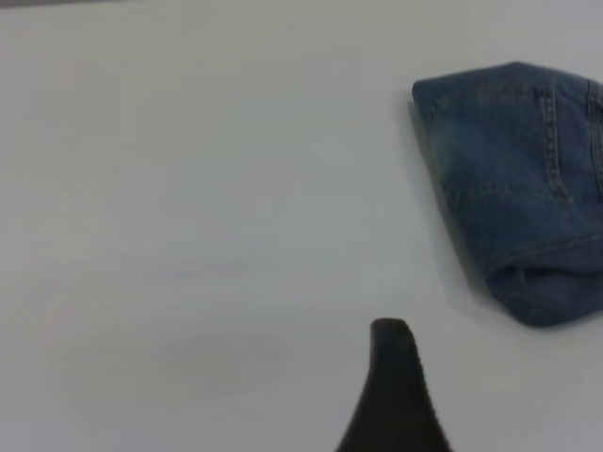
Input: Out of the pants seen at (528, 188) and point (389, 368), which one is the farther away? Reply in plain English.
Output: The more distant is the pants seen at (528, 188).
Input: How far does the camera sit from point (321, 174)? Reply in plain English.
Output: Depth: 0.545 m.
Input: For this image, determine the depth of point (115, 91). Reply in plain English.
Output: About 0.583 m from the camera.
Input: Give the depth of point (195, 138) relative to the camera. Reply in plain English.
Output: Its depth is about 0.556 m.
